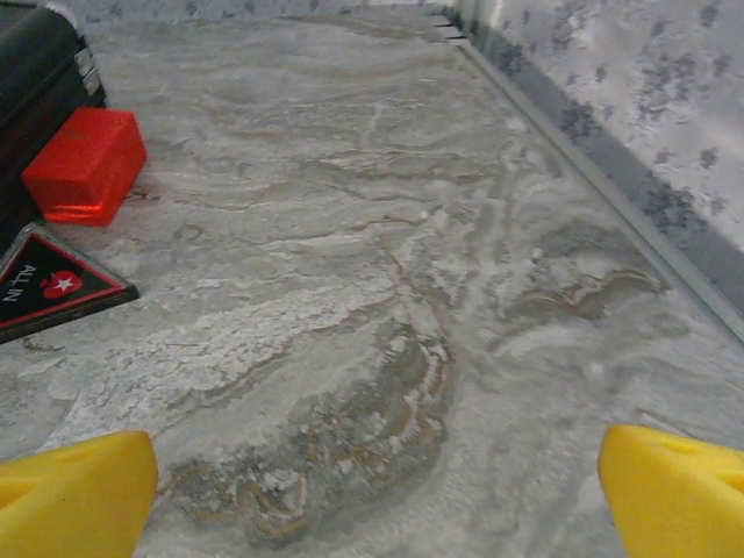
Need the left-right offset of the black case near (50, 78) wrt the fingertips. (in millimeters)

159 millimeters to the left

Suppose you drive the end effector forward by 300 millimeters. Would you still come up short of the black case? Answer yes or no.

no

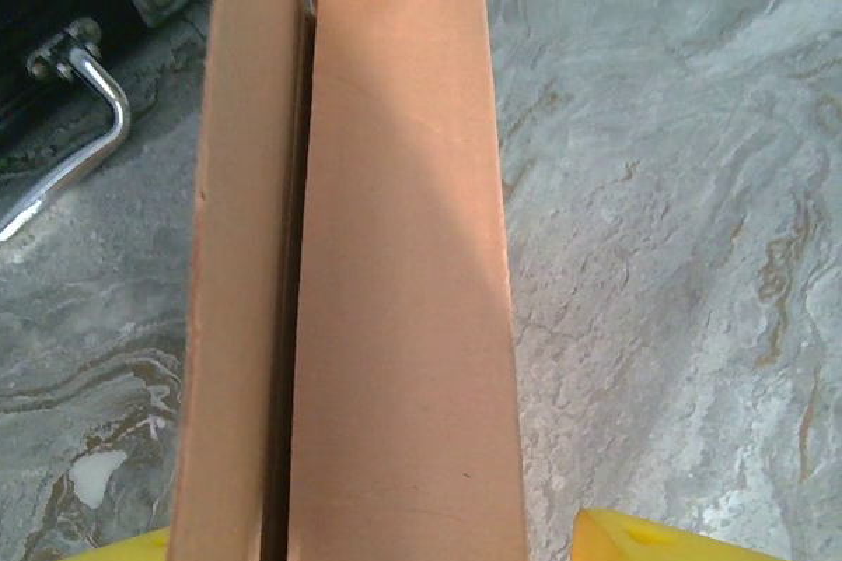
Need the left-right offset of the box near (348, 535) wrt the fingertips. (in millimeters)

8 millimeters to the left

